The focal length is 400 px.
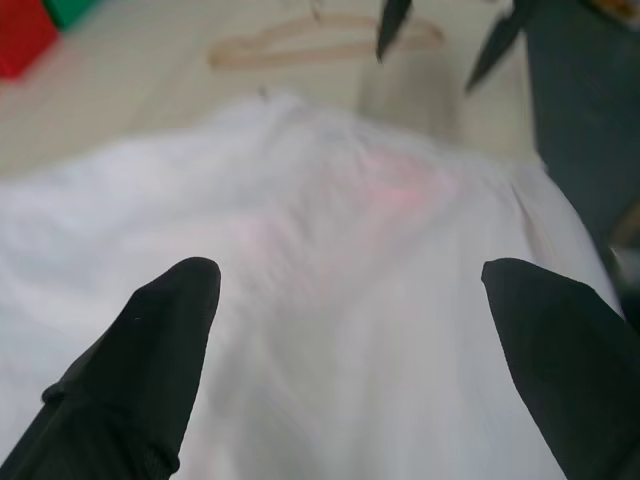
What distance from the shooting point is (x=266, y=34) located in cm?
48.8

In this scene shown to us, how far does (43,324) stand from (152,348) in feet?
0.79

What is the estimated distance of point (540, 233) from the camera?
29.7 cm

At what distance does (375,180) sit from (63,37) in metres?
0.48

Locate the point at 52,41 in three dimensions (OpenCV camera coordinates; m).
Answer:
(-0.351, -0.264, 0.509)

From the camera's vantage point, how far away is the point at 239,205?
309 millimetres

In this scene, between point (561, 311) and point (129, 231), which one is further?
point (129, 231)

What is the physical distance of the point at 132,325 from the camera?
68 millimetres

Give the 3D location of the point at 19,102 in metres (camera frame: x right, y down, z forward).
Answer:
(-0.333, -0.155, 0.429)

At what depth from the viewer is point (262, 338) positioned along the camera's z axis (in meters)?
0.24

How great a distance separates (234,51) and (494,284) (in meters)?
0.47

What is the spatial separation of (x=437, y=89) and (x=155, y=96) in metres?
0.30

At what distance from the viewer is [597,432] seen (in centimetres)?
6.4

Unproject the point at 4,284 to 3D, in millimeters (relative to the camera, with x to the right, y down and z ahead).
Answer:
(-217, 29, 267)

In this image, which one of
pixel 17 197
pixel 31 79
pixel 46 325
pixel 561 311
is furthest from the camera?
pixel 31 79

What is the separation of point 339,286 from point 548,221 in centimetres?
17.4

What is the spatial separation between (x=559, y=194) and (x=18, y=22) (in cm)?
62.2

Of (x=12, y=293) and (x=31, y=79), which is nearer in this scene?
(x=12, y=293)

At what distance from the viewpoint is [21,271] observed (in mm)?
274

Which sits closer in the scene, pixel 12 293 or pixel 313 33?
pixel 12 293

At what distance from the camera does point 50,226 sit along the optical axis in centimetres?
30.1

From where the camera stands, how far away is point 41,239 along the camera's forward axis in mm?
293

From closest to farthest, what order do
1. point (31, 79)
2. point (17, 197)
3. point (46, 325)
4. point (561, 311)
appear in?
point (561, 311), point (46, 325), point (17, 197), point (31, 79)
